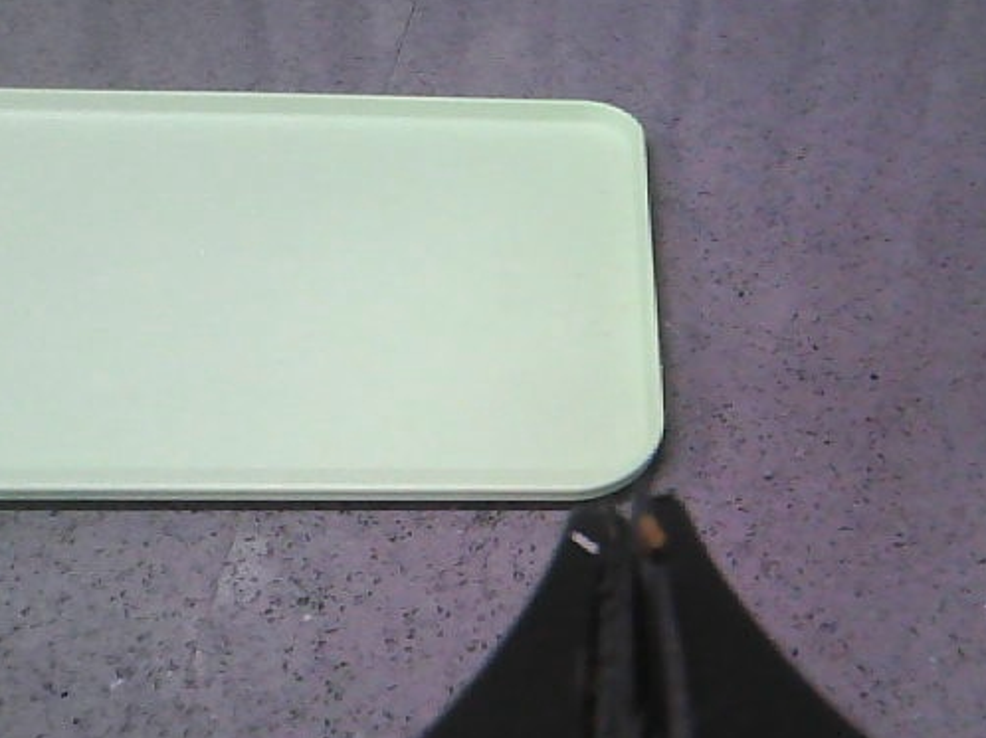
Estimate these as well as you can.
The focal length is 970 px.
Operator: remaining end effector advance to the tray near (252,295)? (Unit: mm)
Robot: 292 mm.
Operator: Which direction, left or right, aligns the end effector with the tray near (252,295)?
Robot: Left.
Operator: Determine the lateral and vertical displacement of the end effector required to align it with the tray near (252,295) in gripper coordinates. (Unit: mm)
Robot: 156 mm to the left, 67 mm down.
